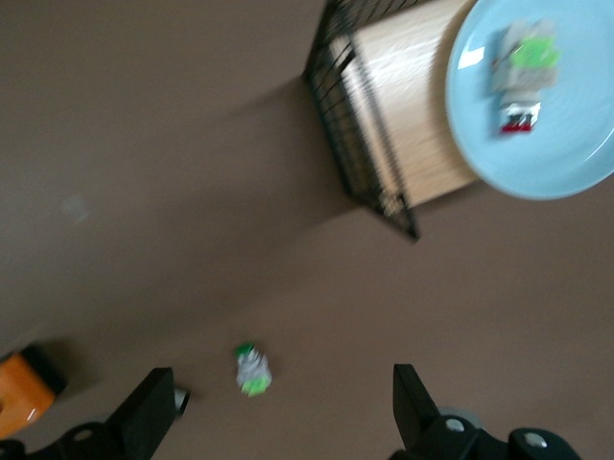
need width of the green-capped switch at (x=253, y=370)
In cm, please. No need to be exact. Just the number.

4

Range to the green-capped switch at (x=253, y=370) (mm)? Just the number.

499

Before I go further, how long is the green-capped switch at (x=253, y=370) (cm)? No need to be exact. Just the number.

7

